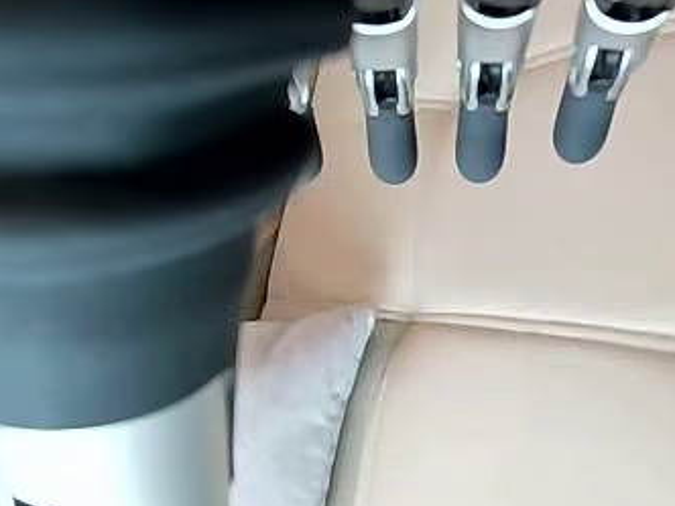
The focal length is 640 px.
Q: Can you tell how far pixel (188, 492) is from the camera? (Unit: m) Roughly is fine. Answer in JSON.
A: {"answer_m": 0.07}
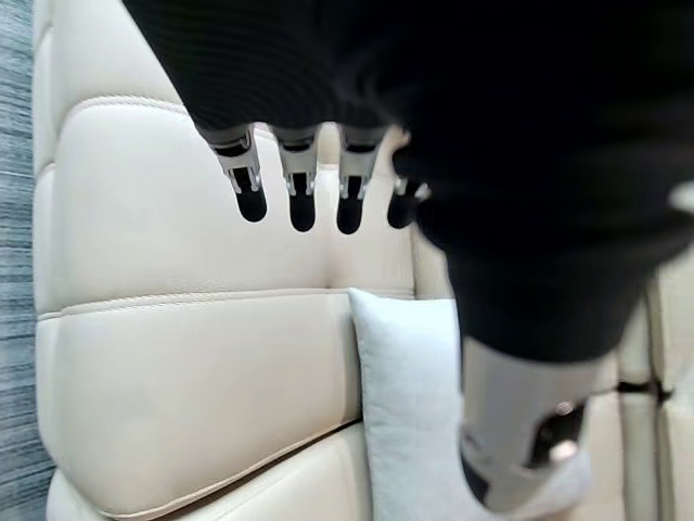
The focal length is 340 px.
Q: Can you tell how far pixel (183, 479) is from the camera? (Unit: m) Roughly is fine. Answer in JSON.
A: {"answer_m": 0.31}
